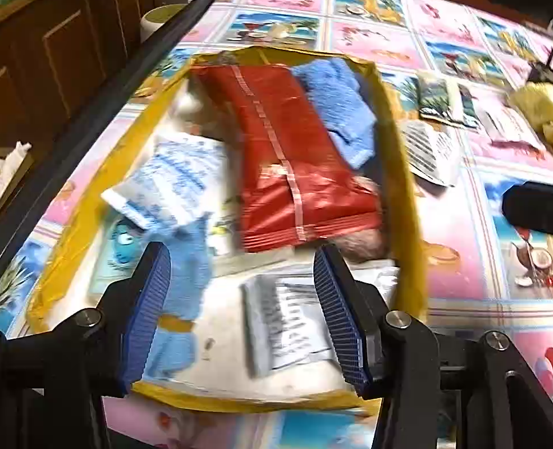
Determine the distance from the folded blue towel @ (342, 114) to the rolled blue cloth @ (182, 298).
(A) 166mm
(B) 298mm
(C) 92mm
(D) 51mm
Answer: (A) 166mm
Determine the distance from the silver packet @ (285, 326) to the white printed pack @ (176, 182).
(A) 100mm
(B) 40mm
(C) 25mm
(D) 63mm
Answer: (A) 100mm
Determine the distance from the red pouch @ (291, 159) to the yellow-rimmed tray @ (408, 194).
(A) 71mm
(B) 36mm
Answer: (A) 71mm
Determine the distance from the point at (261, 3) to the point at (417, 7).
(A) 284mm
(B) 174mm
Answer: (A) 284mm
